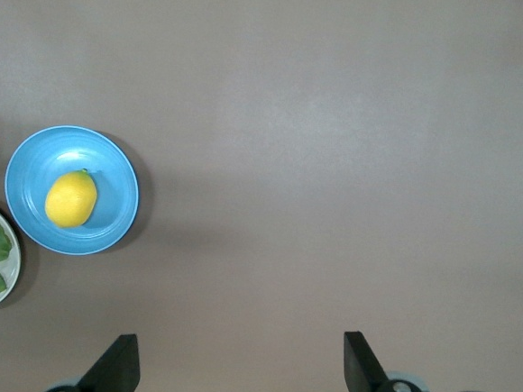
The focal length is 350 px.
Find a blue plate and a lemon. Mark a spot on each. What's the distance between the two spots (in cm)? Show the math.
Blue plate: at (29, 164), depth ≈ 53.1 cm
Lemon: at (69, 199), depth ≈ 49.2 cm
Difference in the image plane ≈ 10.2 cm
Depth difference = 53.1 - 49.2 = 3.9 cm
Distance = √(difference in the image plane² + depth difference²) = √(10.2² + 3.9²) = 10.9 cm
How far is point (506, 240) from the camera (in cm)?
59.3
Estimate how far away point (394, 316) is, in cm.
60.8
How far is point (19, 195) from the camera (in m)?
0.534
